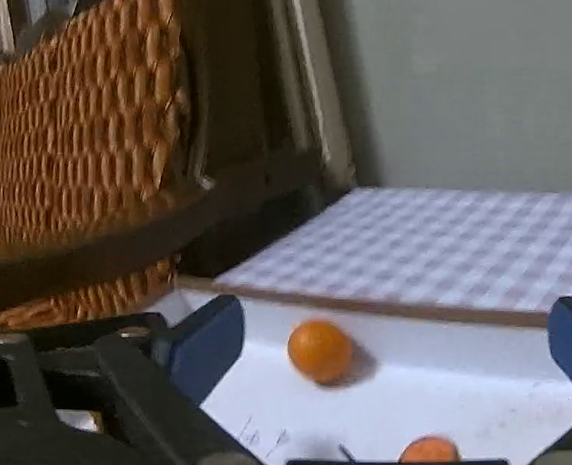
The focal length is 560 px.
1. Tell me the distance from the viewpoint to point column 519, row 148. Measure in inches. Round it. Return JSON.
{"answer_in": 23}
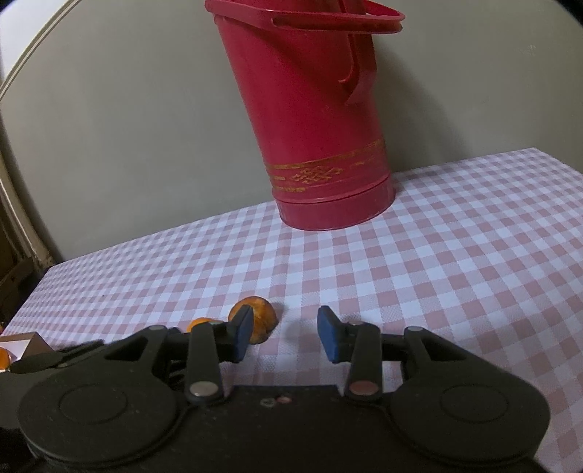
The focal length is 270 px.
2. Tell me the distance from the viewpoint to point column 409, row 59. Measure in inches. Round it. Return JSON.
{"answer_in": 11}
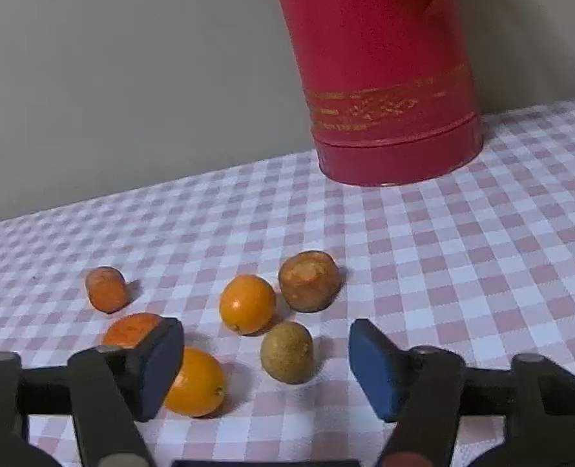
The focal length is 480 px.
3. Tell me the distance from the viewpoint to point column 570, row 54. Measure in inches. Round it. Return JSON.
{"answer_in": 17}
